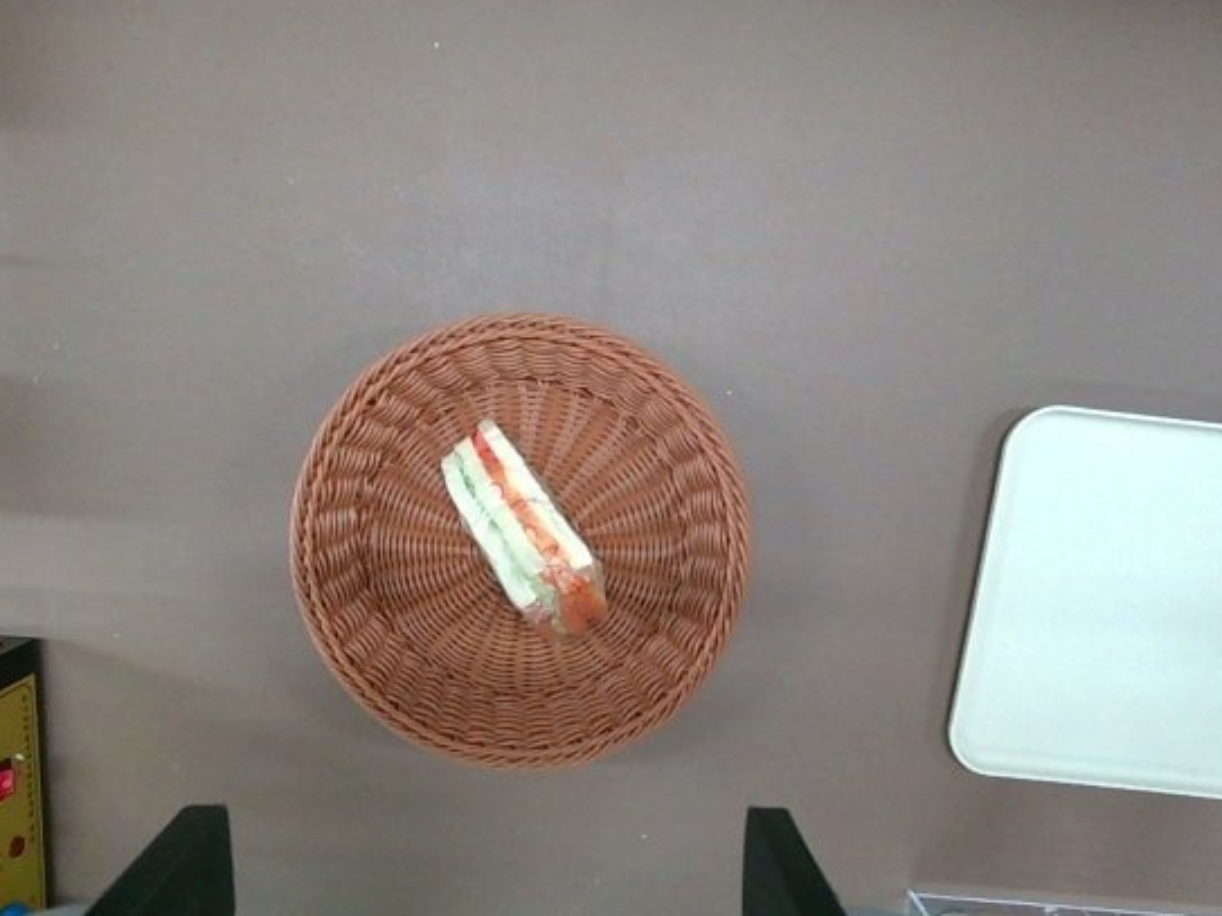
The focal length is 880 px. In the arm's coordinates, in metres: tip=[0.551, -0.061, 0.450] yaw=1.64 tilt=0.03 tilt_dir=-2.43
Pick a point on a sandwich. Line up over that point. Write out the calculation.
Sandwich: at (523, 534)
Spot straight below the gripper: (546, 552)
Error right in the picture: about -0.014 m
Error up in the picture: about 0.008 m
Picture right, in the arm's axes = (cos(yaw), sin(yaw)) = (cos(1.64), sin(1.64)) = (-0.069, 0.998)
Picture up, in the arm's axes = (-sin(yaw), cos(yaw)) = (-0.998, -0.069)
Move = error right * picture right + error up * picture up = -0.014 * (-0.069, 0.998) + 0.008 * (-0.998, -0.069) = (-0.007, -0.015) m
Goal = tip + move = (0.551, -0.061) + (-0.007, -0.015) = (0.544, -0.076) m
Length of the move = sqrt((-0.007)^2 + (-0.015)^2) = 0.017 m
Lined up before the move (within 0.02 m)? 0.017 < 0.02, so yes
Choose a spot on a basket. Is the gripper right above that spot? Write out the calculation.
Basket: at (354, 631)
Spot straight below the gripper: (546, 552)
Error right in the picture: about -0.133 m
Error up in the picture: about -0.066 m
Picture right, in the arm's axes = (cos(yaw), sin(yaw)) = (cos(1.64), sin(1.64)) = (-0.069, 0.998)
Picture up, in the arm's axes = (-sin(yaw), cos(yaw)) = (-0.998, -0.069)
Move = error right * picture right + error up * picture up = -0.133 * (-0.069, 0.998) + (-0.066) * (-0.998, -0.069) = (0.075, -0.128) m
Goal = tip + move = (0.551, -0.061) + (0.075, -0.128) = (0.626, -0.189) m
Length of the move = sqrt(0.075^2 + (-0.128)^2) = 0.148 m
Lined up (within 0.02 m)? 0.148 >= 0.02, so no
